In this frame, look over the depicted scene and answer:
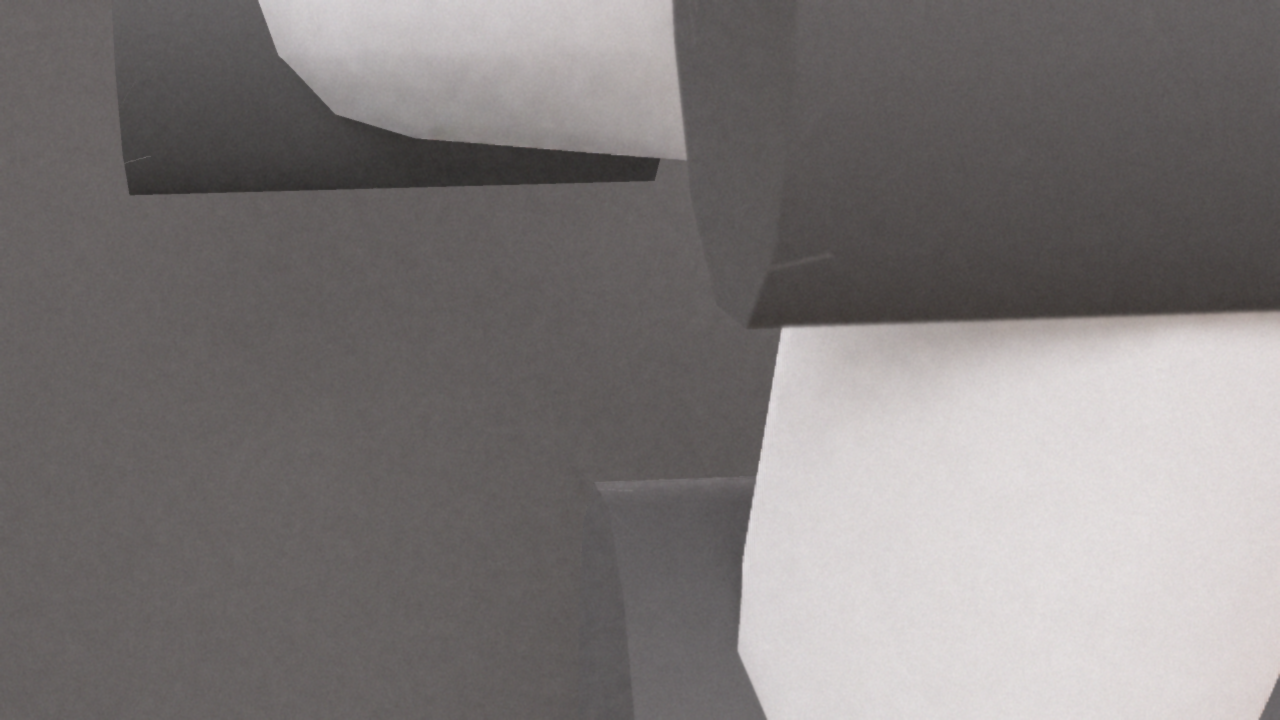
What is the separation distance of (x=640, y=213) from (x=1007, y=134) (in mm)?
635

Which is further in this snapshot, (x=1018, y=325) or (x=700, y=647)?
(x=700, y=647)

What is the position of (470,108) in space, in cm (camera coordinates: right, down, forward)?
(-2.3, -3.4, 42.8)

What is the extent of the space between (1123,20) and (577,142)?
0.626 feet

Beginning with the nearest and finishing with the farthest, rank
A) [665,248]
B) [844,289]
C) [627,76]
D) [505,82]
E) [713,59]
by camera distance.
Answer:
1. [844,289]
2. [713,59]
3. [627,76]
4. [505,82]
5. [665,248]

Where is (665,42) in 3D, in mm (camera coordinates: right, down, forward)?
(3, -33, 328)

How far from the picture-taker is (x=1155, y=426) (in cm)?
28.4

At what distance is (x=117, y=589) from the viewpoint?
718mm

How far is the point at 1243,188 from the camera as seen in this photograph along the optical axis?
0.24 meters

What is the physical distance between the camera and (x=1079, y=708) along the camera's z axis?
1.065 ft

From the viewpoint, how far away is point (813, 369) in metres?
0.31

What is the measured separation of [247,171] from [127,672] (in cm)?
20.4

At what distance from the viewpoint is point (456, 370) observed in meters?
0.80

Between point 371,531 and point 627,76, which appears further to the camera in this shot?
point 371,531

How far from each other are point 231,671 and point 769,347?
185 millimetres

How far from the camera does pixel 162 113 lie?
0.51 m

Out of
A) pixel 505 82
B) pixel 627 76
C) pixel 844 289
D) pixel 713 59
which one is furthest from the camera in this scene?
pixel 505 82

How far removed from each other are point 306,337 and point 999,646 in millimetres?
509

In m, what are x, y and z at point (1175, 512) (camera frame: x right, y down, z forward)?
(0.050, 0.014, 0.296)

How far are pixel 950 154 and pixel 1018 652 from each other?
0.09 metres

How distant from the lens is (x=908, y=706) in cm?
33.2

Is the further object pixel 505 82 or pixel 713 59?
pixel 505 82

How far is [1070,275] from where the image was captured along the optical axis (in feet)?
0.83
